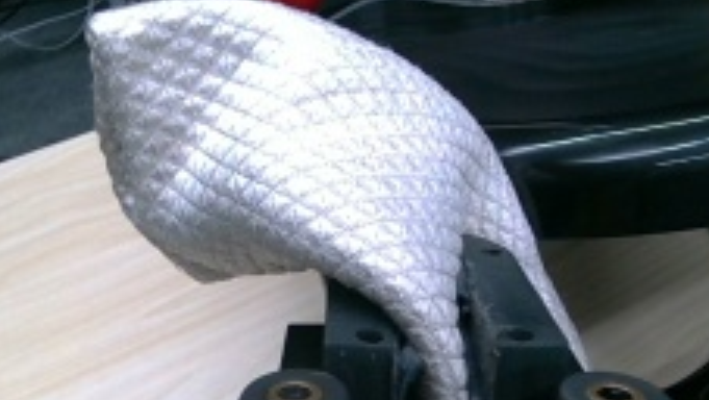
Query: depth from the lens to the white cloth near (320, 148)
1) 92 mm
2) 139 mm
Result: 1
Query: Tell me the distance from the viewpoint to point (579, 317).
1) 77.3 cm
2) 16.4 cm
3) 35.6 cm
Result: 3
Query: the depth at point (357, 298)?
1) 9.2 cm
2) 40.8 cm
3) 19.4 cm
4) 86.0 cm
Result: 1
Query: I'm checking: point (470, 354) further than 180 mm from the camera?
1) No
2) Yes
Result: 1
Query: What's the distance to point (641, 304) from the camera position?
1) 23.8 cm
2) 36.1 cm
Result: 2
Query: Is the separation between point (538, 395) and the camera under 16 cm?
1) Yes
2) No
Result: 1
